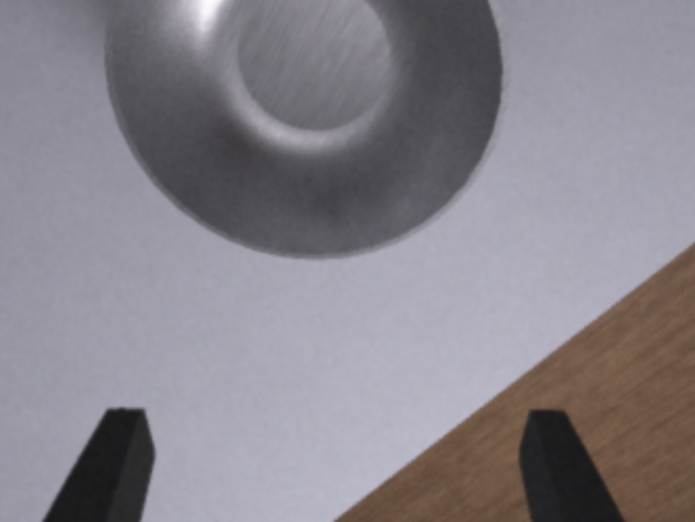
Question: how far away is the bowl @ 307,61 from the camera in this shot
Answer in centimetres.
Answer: 32.5 cm

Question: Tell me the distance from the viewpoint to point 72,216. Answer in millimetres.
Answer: 377 mm

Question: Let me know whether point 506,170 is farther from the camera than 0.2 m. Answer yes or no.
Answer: Yes

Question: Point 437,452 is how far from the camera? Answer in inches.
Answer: 71.9 in

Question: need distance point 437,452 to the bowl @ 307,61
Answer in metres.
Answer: 1.632 m

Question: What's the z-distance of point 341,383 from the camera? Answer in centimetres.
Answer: 44.9 cm

